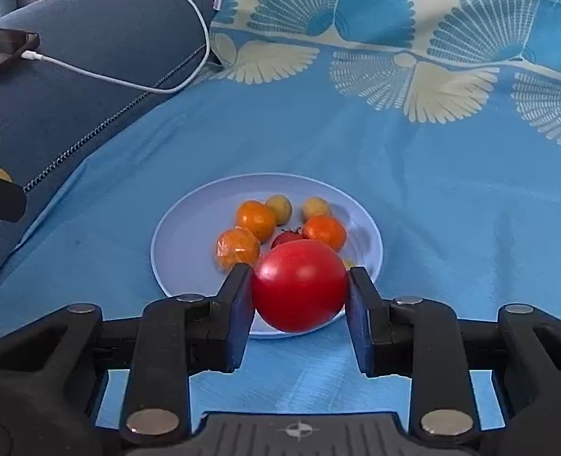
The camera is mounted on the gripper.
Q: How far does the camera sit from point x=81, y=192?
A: 50.7cm
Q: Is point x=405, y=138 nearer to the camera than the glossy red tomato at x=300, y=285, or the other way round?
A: the glossy red tomato at x=300, y=285
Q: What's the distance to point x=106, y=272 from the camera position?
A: 41.9cm
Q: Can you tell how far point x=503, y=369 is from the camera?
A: 8.6cm
